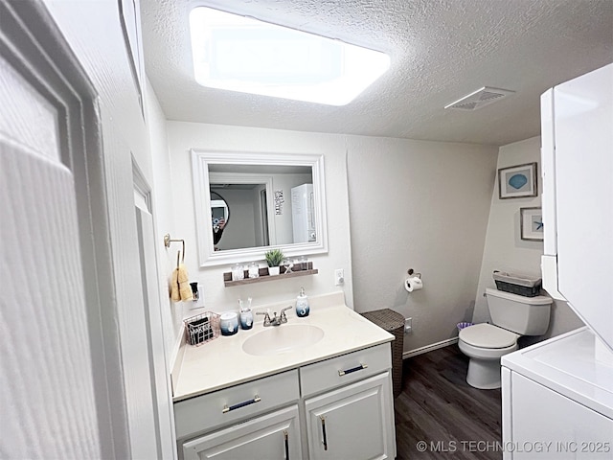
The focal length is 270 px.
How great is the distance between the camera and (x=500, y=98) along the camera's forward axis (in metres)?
1.57

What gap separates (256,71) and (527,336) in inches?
120

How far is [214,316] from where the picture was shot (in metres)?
1.71

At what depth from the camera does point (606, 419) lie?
93 centimetres

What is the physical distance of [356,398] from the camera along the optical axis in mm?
1436

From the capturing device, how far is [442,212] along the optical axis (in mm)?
2605

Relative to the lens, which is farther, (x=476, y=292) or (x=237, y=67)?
(x=476, y=292)

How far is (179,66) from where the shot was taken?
1126mm

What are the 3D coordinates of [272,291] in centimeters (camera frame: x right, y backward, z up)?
(-24, -191, -43)

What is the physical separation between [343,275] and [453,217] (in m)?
1.36

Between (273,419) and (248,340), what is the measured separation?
17.6 inches

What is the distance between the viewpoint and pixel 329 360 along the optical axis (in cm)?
137

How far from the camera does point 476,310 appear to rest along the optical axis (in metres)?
2.87

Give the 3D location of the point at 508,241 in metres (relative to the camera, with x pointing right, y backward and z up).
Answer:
(1.96, -2.67, -0.12)

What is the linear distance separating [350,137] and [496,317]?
2.05m

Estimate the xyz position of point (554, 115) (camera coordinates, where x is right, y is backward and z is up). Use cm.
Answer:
(92, -102, 43)

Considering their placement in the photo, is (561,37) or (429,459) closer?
(561,37)

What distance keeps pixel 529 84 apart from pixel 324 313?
176cm

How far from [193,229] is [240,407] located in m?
1.03

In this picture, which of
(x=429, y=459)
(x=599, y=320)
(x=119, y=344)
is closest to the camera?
(x=119, y=344)

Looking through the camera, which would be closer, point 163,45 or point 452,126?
point 163,45

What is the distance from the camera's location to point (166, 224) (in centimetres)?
140

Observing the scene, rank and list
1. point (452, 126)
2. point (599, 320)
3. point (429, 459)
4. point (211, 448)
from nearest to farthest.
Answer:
point (599, 320) → point (211, 448) → point (429, 459) → point (452, 126)
